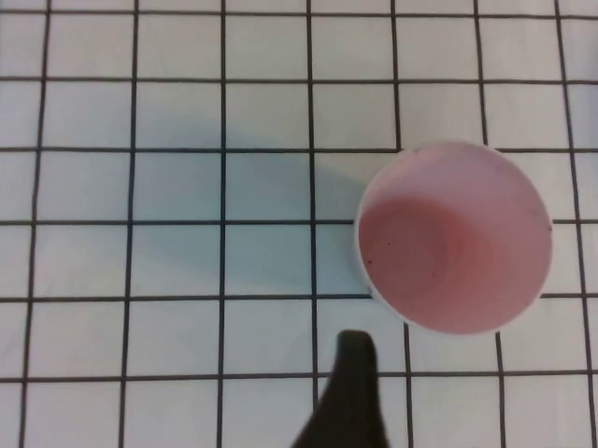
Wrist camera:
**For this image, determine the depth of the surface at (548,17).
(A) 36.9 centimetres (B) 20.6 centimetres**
(A) 36.9 centimetres

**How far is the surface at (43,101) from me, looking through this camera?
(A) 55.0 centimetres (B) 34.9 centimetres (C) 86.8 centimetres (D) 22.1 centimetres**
(B) 34.9 centimetres

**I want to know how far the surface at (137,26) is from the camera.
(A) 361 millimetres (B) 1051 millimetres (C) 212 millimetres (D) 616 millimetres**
(A) 361 millimetres

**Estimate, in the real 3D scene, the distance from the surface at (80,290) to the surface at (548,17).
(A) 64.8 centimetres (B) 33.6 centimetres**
(B) 33.6 centimetres

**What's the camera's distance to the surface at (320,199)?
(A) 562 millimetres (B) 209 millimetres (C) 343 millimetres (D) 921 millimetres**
(C) 343 millimetres

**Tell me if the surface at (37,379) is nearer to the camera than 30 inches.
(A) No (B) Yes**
(B) Yes

